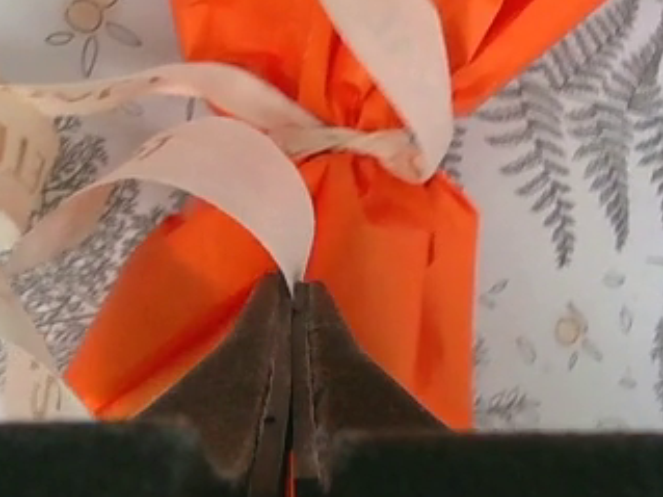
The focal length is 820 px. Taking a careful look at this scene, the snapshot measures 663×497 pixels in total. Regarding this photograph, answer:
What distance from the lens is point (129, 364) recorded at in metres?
0.16

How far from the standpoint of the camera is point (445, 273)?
185 mm

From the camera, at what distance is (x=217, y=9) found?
0.19 metres

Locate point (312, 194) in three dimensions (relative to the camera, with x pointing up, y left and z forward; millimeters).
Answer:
(12, 4, 173)

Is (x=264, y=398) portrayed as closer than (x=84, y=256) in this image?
Yes

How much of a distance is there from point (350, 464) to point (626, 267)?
226mm

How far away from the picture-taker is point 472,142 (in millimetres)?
239

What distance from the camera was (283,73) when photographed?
0.19 metres

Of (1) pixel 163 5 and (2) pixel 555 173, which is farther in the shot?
(2) pixel 555 173

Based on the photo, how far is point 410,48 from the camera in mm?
159

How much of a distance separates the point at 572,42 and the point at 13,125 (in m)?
0.16

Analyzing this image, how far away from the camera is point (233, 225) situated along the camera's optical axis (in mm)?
166

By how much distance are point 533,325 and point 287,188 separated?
0.11 meters

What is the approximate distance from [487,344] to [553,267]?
3.1 cm

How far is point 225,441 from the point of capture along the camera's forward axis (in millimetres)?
78

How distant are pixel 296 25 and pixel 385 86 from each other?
3.2 cm

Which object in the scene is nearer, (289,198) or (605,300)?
(289,198)

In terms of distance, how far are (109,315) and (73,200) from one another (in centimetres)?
4.6

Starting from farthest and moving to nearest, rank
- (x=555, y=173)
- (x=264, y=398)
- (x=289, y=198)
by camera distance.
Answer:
(x=555, y=173)
(x=289, y=198)
(x=264, y=398)

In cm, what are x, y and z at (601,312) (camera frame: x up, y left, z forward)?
(-1.9, -8.0, 24.6)

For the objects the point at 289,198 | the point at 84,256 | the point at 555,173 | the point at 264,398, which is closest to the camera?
the point at 264,398

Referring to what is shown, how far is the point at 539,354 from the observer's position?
24.1 centimetres

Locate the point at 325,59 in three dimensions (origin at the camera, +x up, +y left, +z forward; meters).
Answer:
(0.041, 0.001, 0.176)
